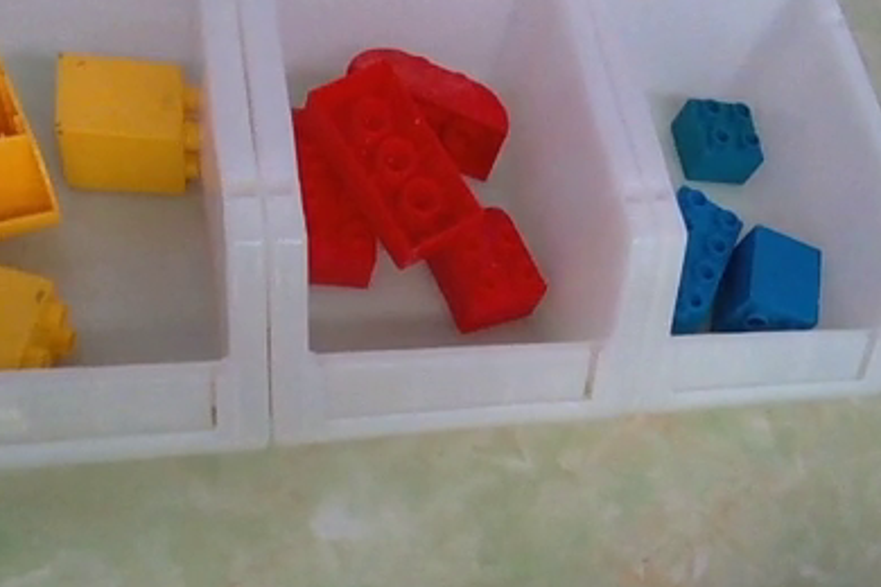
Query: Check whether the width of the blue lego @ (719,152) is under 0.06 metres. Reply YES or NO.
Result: YES
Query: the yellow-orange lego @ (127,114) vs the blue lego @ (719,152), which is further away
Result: The blue lego is further away.
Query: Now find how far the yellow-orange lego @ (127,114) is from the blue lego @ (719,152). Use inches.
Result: Best guess: 9.4 inches.
